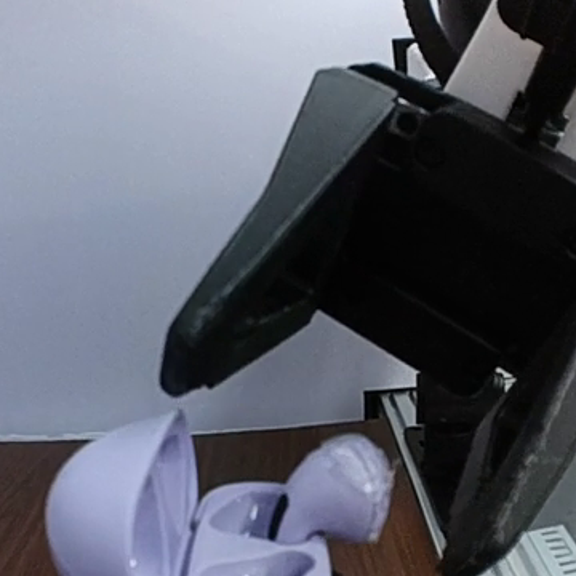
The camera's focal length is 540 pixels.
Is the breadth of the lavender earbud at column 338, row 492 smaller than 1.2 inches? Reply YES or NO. YES
